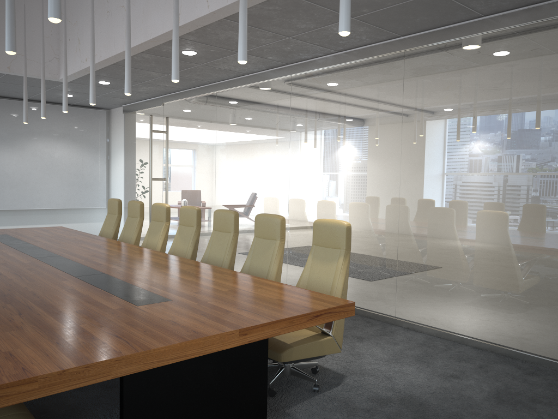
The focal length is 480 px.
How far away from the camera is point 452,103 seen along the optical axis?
17.6 feet

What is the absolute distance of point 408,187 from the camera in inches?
229

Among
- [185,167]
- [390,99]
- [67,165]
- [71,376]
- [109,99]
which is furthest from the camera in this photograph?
[67,165]

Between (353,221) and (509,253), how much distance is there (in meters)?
2.07

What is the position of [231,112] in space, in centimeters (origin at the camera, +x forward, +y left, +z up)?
(846, 82, 169)

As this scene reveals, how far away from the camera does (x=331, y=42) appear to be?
6.07 meters

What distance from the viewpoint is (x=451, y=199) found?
5.40m

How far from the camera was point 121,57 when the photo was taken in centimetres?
698

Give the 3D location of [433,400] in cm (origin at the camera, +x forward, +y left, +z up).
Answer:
(393, -126, -155)

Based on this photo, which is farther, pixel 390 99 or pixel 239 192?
pixel 239 192

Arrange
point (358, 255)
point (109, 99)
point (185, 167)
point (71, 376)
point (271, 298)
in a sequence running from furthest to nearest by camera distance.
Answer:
point (109, 99)
point (185, 167)
point (358, 255)
point (271, 298)
point (71, 376)

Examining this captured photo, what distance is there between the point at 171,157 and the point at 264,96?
10.2ft

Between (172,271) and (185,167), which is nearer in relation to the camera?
(172,271)

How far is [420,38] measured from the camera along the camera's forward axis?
561 cm

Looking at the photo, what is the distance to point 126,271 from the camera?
4414 mm

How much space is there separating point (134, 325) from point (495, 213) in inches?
152

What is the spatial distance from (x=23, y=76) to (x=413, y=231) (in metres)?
7.15

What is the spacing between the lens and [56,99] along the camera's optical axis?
1104 centimetres

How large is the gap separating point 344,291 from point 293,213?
315 cm

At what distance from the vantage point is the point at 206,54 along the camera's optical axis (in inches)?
267

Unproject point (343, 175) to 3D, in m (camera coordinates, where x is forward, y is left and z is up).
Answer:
(6.58, -0.87, 0.46)

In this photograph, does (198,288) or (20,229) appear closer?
(198,288)

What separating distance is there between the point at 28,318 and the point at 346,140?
4624 millimetres
